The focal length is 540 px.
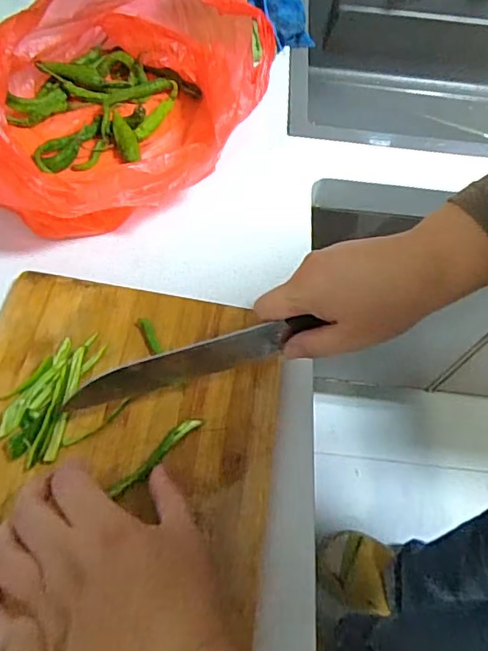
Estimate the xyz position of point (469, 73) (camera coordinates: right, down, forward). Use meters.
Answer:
(0.396, -0.439, 0.894)

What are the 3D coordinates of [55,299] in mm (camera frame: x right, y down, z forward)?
(-156, -24, 446)

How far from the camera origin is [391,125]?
0.907 m

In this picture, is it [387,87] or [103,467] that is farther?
[387,87]

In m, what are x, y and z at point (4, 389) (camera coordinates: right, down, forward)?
(-0.178, 0.043, 0.413)

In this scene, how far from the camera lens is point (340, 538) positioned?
3.719ft

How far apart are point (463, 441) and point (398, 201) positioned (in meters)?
0.842

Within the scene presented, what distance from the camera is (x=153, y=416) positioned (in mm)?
420

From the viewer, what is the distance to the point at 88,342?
0.431 meters

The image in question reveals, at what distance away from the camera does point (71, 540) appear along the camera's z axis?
1.064 ft

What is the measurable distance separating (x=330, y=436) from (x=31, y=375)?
92.7 cm

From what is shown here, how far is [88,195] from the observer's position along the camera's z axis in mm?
439

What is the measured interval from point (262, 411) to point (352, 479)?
842 millimetres

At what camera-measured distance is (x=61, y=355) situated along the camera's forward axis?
0.423 metres

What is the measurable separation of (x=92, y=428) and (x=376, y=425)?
960 millimetres

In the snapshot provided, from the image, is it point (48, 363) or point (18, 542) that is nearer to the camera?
point (18, 542)

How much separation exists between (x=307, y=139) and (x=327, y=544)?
0.810 meters

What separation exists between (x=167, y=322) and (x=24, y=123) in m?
0.275

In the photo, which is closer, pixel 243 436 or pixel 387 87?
pixel 243 436

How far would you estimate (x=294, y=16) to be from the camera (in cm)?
61.4

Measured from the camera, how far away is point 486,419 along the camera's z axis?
4.230ft

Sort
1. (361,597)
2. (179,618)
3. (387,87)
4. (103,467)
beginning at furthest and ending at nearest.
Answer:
(361,597) > (387,87) > (103,467) > (179,618)

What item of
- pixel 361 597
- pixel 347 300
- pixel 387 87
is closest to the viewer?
pixel 347 300
